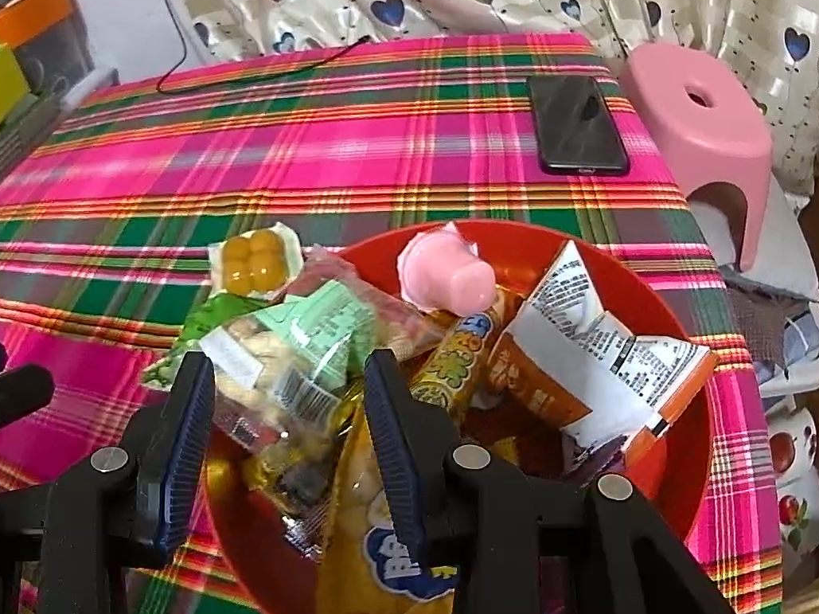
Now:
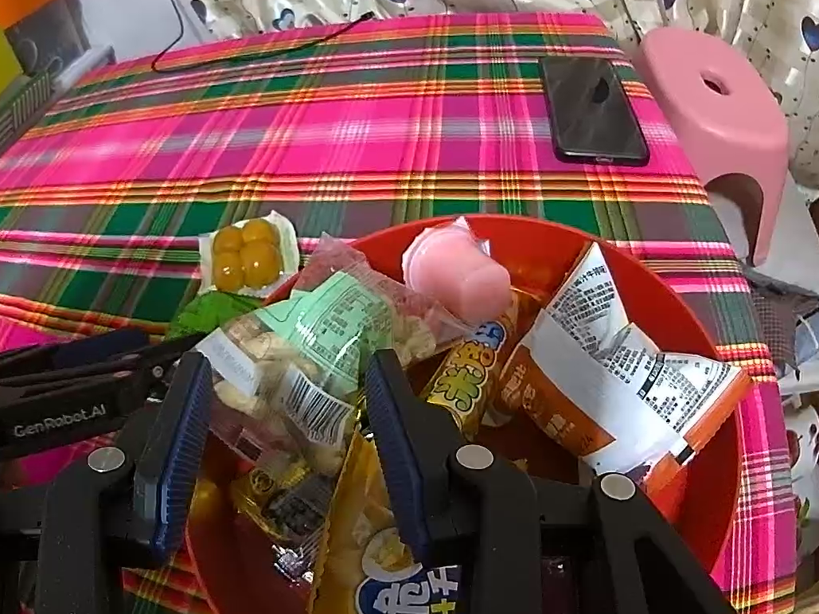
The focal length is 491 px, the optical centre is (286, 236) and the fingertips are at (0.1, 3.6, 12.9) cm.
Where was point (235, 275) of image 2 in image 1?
[244, 281]
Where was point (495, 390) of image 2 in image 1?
[483, 373]
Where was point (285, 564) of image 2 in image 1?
[296, 535]
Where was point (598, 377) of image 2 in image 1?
[575, 357]
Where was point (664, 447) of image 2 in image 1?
[639, 420]
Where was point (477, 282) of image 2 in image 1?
[465, 277]
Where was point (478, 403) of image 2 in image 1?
[467, 382]
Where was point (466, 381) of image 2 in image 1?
[456, 363]
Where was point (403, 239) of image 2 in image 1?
[397, 243]
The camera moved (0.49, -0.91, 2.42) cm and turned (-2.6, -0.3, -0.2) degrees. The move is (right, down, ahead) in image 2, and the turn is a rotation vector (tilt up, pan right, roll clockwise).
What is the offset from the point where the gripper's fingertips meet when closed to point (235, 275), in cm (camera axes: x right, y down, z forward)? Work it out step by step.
In image 1: (244, 281)
Lens distortion: small
With the camera's turn undone = (244, 281) rotated by (2.6, 0.3, 0.2) degrees = (247, 258)
Parallax in y = 258 − 275 = -17 px
Pixels from centre = 258 − 236 = 22 px
Depth = (focal length × move down − pixels from centre × move ahead) ÷ parallax = (491 × (-0.91) − 22 × 2.42) ÷ (-17) = (-446.81 − 53.24) ÷ (-17) = -500.05 ÷ (-17) = 29.4 cm
Right of the camera = (x − centre x) × depth ÷ focal length = (235 − 286) × 29.4 ÷ 491 = -3.1 cm
Down from the camera = (y − centre y) × depth ÷ focal length = (275 − 236) × 29.4 ÷ 491 = 2.3 cm
From the fingertips = (right, down, depth) − fingertips = (-3.1, 2.3, 29.4) − (0.1, 3.6, 12.9) = (-3.2, -1.3, 16.5) cm
Between the fingers? no
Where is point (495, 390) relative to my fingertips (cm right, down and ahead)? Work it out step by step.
In image 1: (483, 373)
Lens distortion: significant, but it mostly cancels in the depth
With the camera's turn undone = (483, 373) rotated by (2.6, 0.3, 0.2) degrees = (483, 350)
Parallax in y = 350 − 390 = -40 px
Pixels from centre = 350 − 236 = 114 px
Depth = (focal length × move down − pixels from centre × move ahead) ÷ parallax = (491 × (-0.91) − 114 × 2.42) ÷ (-40) = (-446.81 − 275.88) ÷ (-40) = -722.69 ÷ (-40) = 18.1 cm
Right of the camera ≈ 8.6 cm
Down from the camera ≈ 6.3 cm
From the fingertips = (right, down, depth) − fingertips = (8.6, 6.3, 18.1) − (0.1, 3.6, 12.9) = (8.5, 2.7, 5.2) cm
Between the fingers? no
